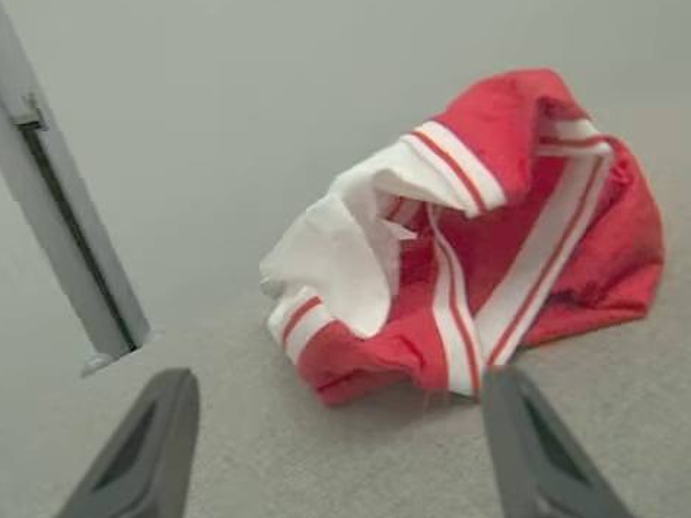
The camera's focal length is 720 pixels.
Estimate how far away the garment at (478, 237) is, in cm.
31.6
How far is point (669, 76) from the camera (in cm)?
105.0
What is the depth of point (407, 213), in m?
0.313
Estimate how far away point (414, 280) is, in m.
0.326
